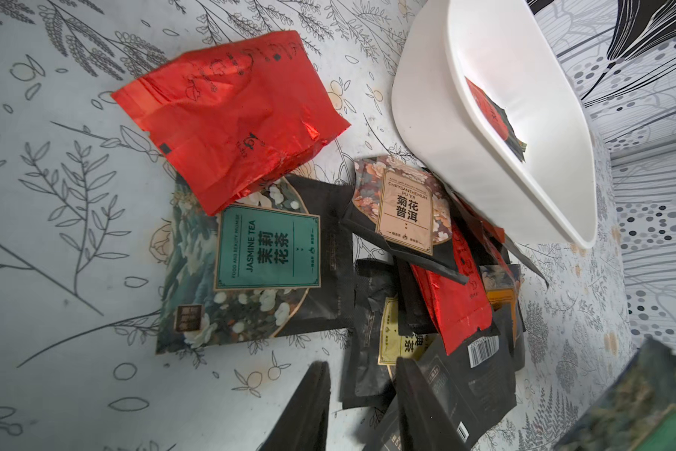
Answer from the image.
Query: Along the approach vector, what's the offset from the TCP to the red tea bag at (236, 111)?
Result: ~0.056m
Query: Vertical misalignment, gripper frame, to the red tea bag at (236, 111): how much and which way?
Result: up 0.080m
